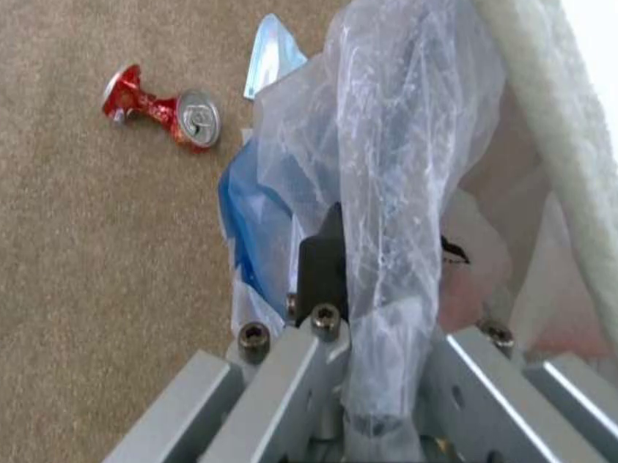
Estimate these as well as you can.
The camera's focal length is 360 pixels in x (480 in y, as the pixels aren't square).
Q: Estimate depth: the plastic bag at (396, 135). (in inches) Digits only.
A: 4.1
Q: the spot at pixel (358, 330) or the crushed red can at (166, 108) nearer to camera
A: spot at pixel (358, 330)
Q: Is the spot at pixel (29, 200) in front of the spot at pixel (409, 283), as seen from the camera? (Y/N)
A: N.
